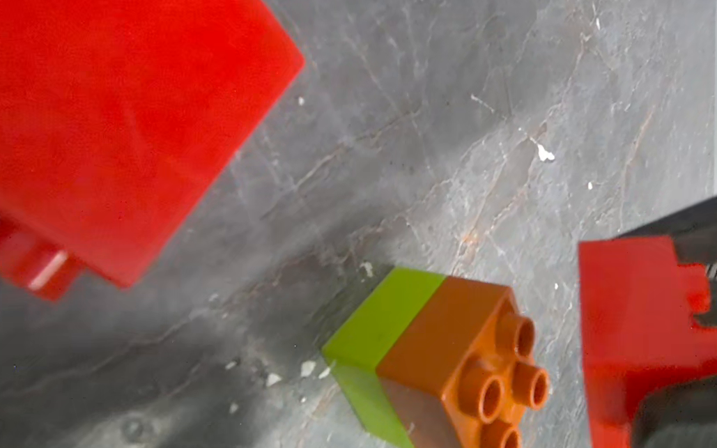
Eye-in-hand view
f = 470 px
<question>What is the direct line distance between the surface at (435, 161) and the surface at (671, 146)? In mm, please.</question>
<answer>Straight line: 303 millimeters.</answer>
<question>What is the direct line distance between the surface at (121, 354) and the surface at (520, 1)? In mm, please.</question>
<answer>Straight line: 165 millimeters.</answer>
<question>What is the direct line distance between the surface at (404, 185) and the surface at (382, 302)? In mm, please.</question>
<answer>Straight line: 33 millimeters.</answer>
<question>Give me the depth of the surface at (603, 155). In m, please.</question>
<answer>About 0.239 meters.</answer>
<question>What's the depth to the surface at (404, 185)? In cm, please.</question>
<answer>Maybe 13.5 centimeters.</answer>
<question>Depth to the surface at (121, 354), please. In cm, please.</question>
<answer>9.0 centimeters or so.</answer>
